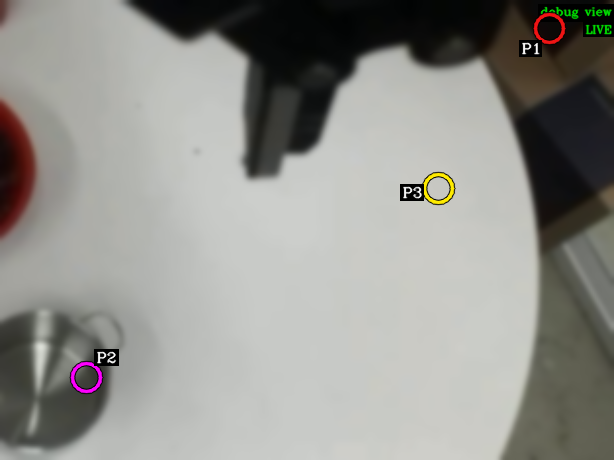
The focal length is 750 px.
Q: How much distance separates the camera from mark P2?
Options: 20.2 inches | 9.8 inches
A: 20.2 inches
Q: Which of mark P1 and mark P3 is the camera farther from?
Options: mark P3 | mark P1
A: mark P1
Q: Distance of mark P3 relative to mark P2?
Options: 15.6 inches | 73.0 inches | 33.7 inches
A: 15.6 inches
